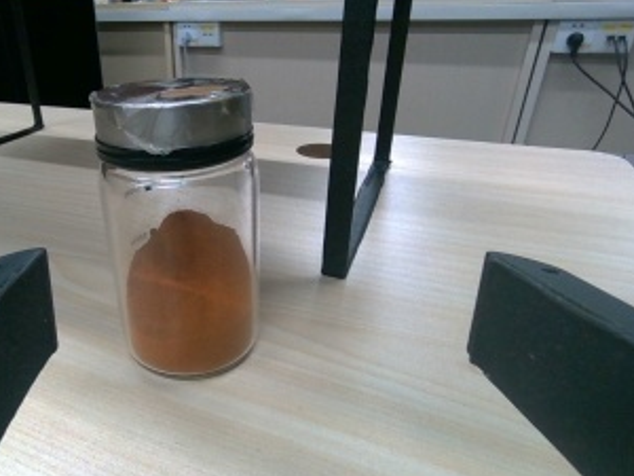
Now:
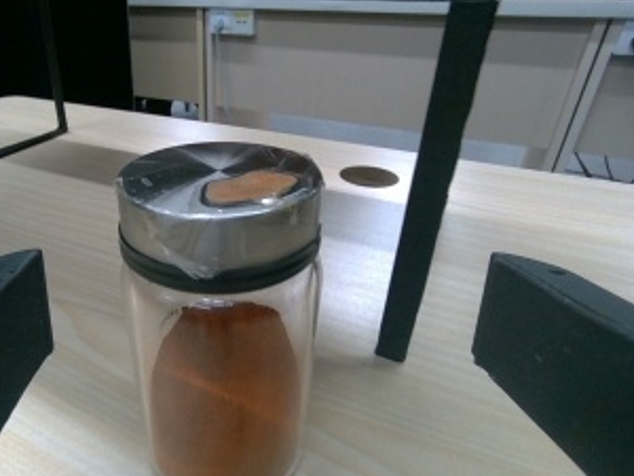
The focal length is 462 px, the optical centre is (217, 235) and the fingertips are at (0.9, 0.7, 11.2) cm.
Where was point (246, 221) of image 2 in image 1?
[189, 107]
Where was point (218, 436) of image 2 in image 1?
[184, 315]
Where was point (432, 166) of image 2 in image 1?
[348, 96]
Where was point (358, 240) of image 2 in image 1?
[309, 196]
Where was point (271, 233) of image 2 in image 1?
[210, 119]
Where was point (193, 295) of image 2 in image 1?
[155, 175]
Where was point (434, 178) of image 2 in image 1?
[350, 107]
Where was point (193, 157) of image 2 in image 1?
[151, 84]
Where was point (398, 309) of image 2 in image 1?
[335, 228]
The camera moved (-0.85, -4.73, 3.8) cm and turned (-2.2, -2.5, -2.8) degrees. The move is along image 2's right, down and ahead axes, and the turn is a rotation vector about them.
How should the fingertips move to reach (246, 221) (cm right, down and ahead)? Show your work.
Match in image 1: (189, 107)
Lens distortion: small
Corrected for the turn = (189, 107) rotated by (2.2, 2.5, 2.8) degrees = (216, 87)
Disparity in y = 87 - 221 = -134 px
Pixels from centre = 87 - 235 = -148 px
Depth = (focal length * move down - pixels from centre * move ahead) / disparity = (462 * (-4.73) - (-148) * 3.8) / (-134) = (-2185.26 - (-562.4)) / (-134) = -1622.86 / (-134) = 12.1 cm
Right of the camera = (x - centre x) * depth / focal length = (246 - 217) * 12.1 / 462 = 0.8 cm
Down from the camera = (y - centre y) * depth / focal length = (221 - 235) * 12.1 / 462 = -0.4 cm
Offset = (right, down, depth) - fingertips = (0.8, -0.4, 12.1) - (0.9, 0.7, 11.2) = (-0.1, -1.1, 0.9) cm
Between the fingers? maybe
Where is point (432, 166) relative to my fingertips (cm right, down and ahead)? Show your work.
Match in image 1: (348, 96)
Lens distortion: small
Corrected for the turn = (348, 96) rotated by (2.2, 2.5, 2.8) degrees = (379, 82)
Disparity in y = 82 - 166 = -84 px
Pixels from centre = 82 - 235 = -153 px
Depth = (focal length * move down - pixels from centre * move ahead) / disparity = (462 * (-4.73) - (-153) * 3.8) / (-84) = (-2185.26 - (-581.4)) / (-84) = -1603.86 / (-84) = 19.1 cm
Right of the camera = (x - centre x) * depth / focal length = (432 - 217) * 19.1 / 462 = 8.9 cm
Down from the camera = (y - centre y) * depth / focal length = (166 - 235) * 19.1 / 462 = -2.9 cm
Offset = (right, down, depth) - fingertips = (8.9, -2.9, 19.1) - (0.9, 0.7, 11.2) = (8.0, -3.6, 7.9) cm
Between the fingers? no
